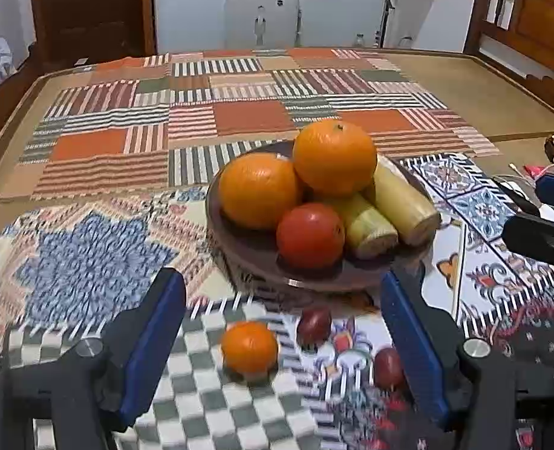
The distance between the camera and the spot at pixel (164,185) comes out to twenty-six inches.
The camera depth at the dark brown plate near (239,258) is ten inches.
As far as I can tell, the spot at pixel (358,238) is ten inches from the camera.
